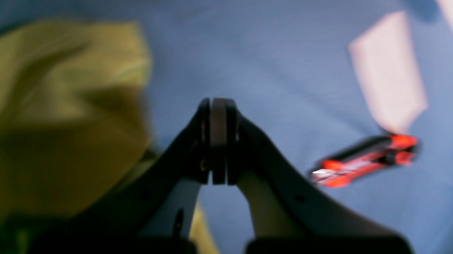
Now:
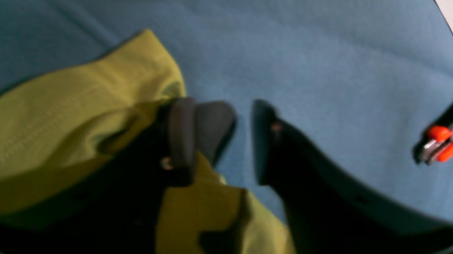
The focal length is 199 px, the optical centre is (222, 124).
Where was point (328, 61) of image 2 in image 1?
[257, 92]
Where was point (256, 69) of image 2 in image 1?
[202, 83]
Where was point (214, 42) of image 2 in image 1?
[176, 56]
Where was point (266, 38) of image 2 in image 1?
[214, 64]
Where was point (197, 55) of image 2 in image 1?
[160, 61]
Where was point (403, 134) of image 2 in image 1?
[303, 160]
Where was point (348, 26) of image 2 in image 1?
[275, 73]
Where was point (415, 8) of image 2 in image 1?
[325, 74]
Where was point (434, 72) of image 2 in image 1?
[332, 121]
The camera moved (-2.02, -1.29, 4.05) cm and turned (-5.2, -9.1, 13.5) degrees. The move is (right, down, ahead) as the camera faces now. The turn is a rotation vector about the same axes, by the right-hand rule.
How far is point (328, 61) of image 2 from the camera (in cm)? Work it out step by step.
Match in image 1: (257, 92)
Lens distortion: small
With the camera's turn undone = (257, 92) rotated by (5.2, 9.1, -13.5) degrees = (280, 60)
Parallax in x = 280 - 328 = -48 px
Pixels from centre = 280 - 222 = 58 px
Depth = (focal length * move right - pixels from centre * move ahead) / parallax = (199 * (-2.02) - 58 * 4.05) / (-48) = (-401.98 - 234.9) / (-48) = -636.88 / (-48) = 13.3 cm
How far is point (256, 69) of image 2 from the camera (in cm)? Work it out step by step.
Match in image 1: (202, 83)
Lens distortion: small
With the camera's turn undone = (202, 83) rotated by (5.2, 9.1, -13.5) degrees = (222, 66)
Parallax in x = 222 - 256 = -34 px
Pixels from centre = 222 - 222 = 0 px
Depth = (focal length * move right - pixels from centre * move ahead) / parallax = (199 * (-2.02) - 0 * 4.05) / (-34) = (-401.98 - 0) / (-34) = -401.98 / (-34) = 11.8 cm
